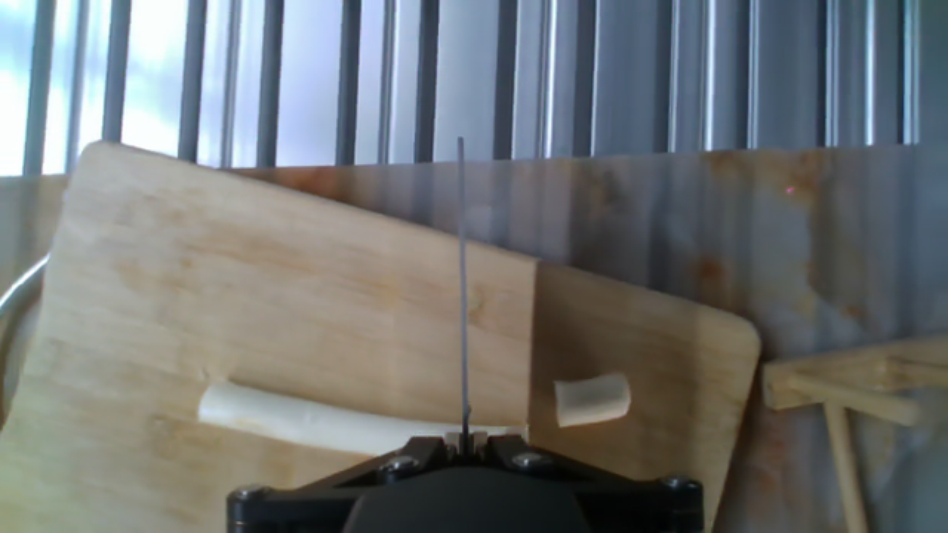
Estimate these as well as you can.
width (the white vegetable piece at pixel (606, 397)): 0.8 inches.
